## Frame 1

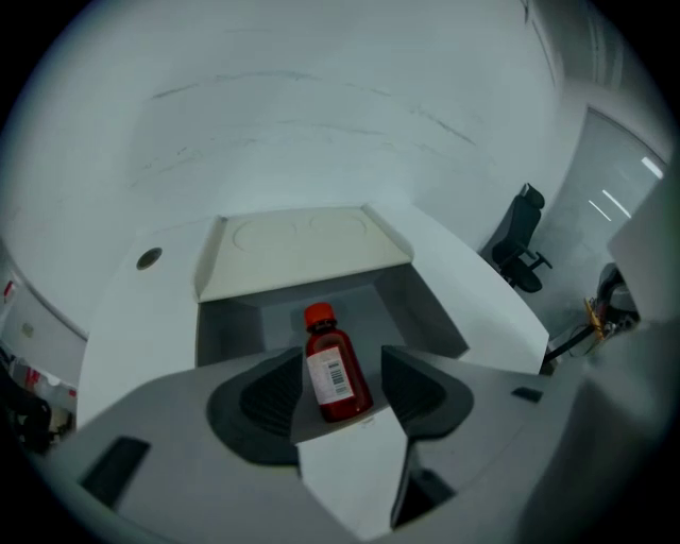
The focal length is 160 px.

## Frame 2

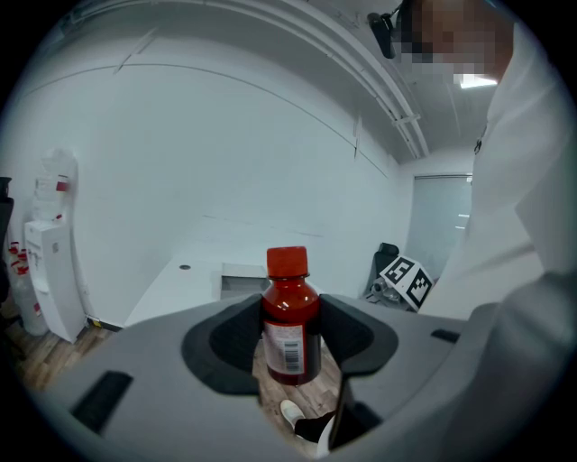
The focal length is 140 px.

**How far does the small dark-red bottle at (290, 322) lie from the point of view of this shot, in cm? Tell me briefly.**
It's about 7.9 cm away.

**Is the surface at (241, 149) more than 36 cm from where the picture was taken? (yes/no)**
Yes.

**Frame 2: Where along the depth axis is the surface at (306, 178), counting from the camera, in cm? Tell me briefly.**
The depth is 104.5 cm.

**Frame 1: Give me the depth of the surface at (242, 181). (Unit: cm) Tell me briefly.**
It's about 28.8 cm away.

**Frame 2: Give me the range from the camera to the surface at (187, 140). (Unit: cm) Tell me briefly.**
The depth is 59.9 cm.

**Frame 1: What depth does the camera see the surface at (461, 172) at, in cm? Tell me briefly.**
That's 52.6 cm.

